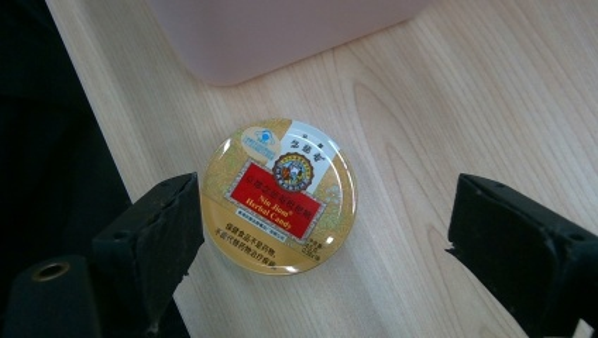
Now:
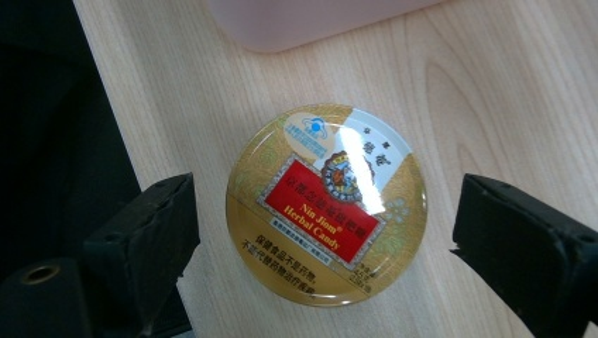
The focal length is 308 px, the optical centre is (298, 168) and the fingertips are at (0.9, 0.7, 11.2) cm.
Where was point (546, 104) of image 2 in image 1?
[450, 107]
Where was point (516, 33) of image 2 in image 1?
[420, 56]
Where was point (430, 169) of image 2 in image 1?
[365, 164]
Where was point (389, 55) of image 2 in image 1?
[324, 80]
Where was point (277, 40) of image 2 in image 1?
[234, 74]
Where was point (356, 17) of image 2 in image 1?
[293, 54]
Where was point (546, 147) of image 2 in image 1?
[455, 140]
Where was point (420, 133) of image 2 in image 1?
[355, 137]
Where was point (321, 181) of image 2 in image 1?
[273, 177]
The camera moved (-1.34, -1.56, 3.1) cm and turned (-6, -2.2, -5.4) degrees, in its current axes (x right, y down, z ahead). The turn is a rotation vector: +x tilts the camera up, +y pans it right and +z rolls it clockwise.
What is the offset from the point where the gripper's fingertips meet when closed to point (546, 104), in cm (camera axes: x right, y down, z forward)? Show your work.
Same point in image 1: (450, 107)
Lens distortion: small
Without the rotation = (450, 107) rotated by (6, 2.2, 5.4) degrees = (476, 87)
Parallax in x = 476 − 546 = -70 px
Pixels from centre = 476 − 298 = 178 px
Depth = (focal length × move right − pixels from centre × move ahead) / parallax = (308 × (-1.34) − 178 × 3.1) / (-70) = (-412.72 − 551.8) / (-70) = -964.52 / (-70) = 13.8 cm
Right of the camera ≈ 11.3 cm
Down from the camera ≈ -2.9 cm
Offset = (right, down, depth) − fingertips = (11.3, -2.9, 13.8) − (0.9, 0.7, 11.2) = (10.4, -3.6, 2.6) cm
Would closing now pinch that exact spot? no
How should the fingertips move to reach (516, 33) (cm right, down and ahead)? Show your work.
Same point in image 1: (420, 56)
Lens distortion: small
Without the rotation = (420, 56) rotated by (6, 2.2, 5.4) degrees = (452, 29)
Parallax in x = 452 − 516 = -64 px
Pixels from centre = 452 − 298 = 154 px
Depth = (focal length × move right − pixels from centre × move ahead) / parallax = (308 × (-1.34) − 154 × 3.1) / (-64) = (-412.72 − 477.4) / (-64) = -890.12 / (-64) = 13.9 cm
Right of the camera ≈ 10.0 cm
Down from the camera ≈ -6.2 cm
Offset = (right, down, depth) − fingertips = (10.0, -6.2, 13.9) − (0.9, 0.7, 11.2) = (9.1, -6.9, 2.7) cm
Would closing now pinch that exact spot? no
